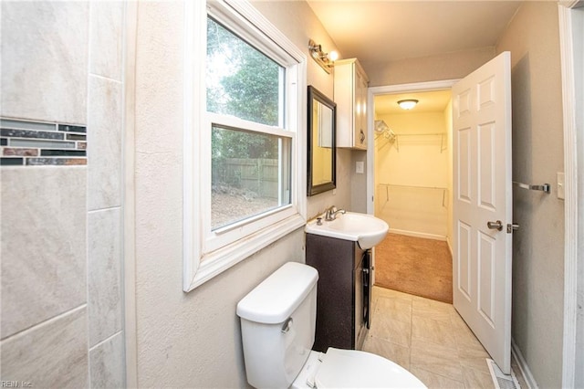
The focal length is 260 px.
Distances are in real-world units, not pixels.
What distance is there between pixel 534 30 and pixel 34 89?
7.54ft

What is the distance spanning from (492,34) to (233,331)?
9.20 feet

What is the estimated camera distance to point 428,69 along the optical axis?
97.9 inches

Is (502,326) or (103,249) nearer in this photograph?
(103,249)

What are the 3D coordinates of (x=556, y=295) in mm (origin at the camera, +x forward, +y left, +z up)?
(1300, -1331, -508)

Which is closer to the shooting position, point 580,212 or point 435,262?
point 580,212

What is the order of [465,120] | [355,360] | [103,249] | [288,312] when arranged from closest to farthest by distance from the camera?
1. [103,249]
2. [288,312]
3. [355,360]
4. [465,120]

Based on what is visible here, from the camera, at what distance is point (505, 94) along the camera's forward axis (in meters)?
1.59

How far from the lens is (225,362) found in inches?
38.7

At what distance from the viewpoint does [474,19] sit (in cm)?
187

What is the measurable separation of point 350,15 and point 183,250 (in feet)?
6.31

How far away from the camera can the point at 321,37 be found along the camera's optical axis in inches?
75.6

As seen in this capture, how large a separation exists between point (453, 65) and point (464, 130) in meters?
0.78

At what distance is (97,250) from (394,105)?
441 centimetres

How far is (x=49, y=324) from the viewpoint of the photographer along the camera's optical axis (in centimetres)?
48

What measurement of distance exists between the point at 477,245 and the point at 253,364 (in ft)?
5.99

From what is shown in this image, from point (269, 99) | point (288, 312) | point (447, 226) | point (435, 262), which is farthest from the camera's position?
point (447, 226)

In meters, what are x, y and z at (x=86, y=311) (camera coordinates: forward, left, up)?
(0.54, 0.43, -0.24)

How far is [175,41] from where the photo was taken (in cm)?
75

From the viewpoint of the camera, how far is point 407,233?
16.1 ft

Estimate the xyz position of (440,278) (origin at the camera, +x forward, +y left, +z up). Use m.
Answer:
(2.98, -1.72, -0.98)

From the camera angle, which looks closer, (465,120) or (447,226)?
(465,120)

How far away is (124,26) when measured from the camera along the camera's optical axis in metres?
0.59
